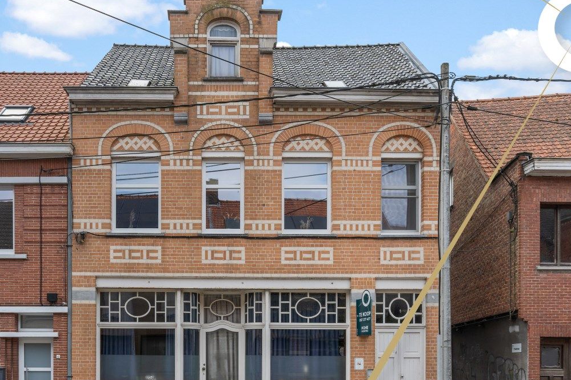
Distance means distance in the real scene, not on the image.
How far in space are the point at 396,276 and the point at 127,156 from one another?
6.21m

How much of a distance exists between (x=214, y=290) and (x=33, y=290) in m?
3.79

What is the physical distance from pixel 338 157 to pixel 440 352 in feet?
14.7

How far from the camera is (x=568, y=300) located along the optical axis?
15023mm

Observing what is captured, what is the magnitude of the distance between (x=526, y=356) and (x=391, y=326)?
285 cm

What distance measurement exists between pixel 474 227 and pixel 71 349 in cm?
1020

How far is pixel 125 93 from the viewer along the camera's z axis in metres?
14.9

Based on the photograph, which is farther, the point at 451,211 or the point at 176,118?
the point at 451,211

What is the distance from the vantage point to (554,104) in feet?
60.5

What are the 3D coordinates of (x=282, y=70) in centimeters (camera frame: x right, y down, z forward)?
(-8, -293, 1759)

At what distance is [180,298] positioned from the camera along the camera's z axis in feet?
48.8

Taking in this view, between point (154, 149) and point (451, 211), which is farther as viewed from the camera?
point (451, 211)

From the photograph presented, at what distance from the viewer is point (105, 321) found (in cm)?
1483

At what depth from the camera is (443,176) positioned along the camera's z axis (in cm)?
1421

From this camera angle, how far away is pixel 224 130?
15.1 m

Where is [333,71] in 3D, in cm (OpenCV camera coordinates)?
(115, -285, 1730)

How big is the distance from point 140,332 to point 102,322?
0.83m

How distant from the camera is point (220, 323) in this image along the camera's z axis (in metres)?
15.1

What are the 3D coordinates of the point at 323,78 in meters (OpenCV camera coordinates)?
(0.87, -2.59, 16.69)

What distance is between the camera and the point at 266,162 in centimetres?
1513
